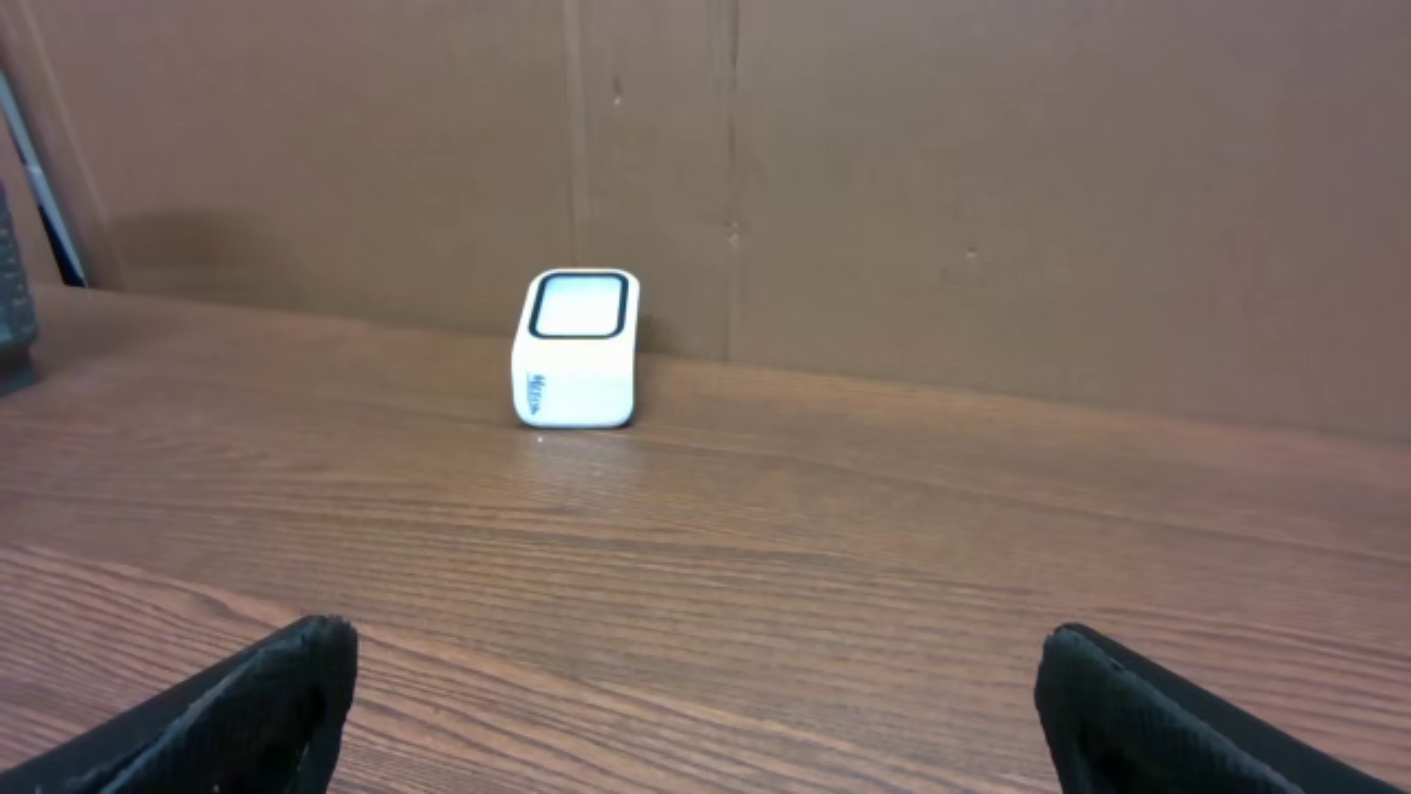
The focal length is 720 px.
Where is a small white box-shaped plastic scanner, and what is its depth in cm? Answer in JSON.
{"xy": [576, 340], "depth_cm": 52.4}
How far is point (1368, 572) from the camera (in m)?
0.390
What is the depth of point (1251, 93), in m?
0.470
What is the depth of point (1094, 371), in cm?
57.1
